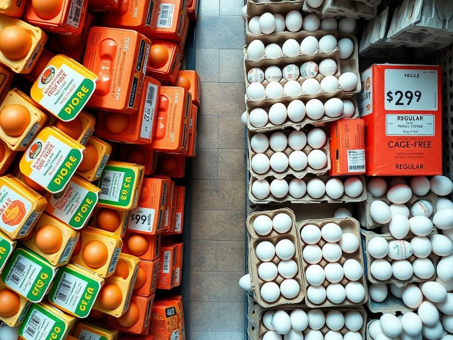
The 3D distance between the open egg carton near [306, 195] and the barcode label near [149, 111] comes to fifteen inches.
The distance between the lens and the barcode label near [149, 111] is thirty-three inches.
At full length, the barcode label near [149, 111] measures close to four inches.
